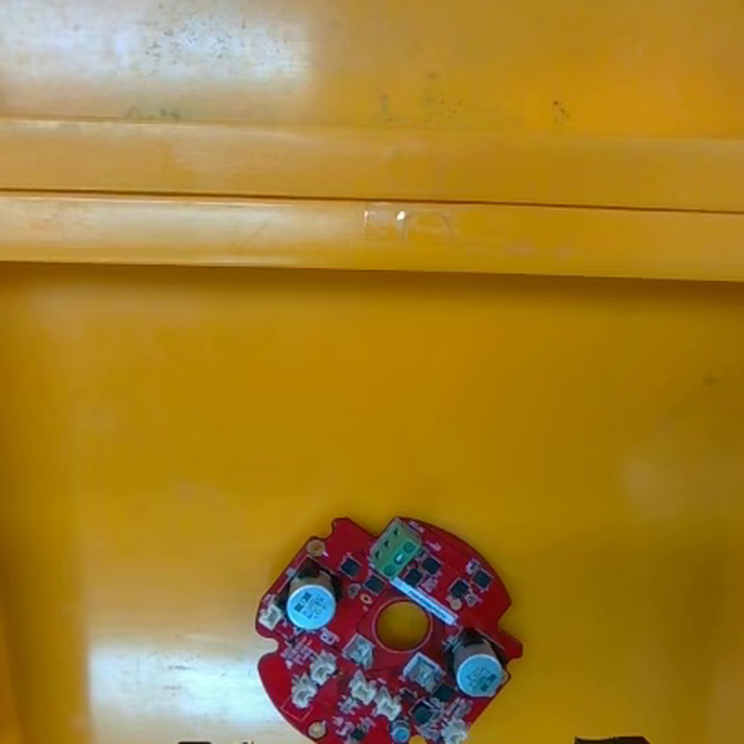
Let me know the depth of the red circuit board located at (454, 588).
approx. 25 cm
the red circuit board located at (454, 588) how wide
approx. 9 cm
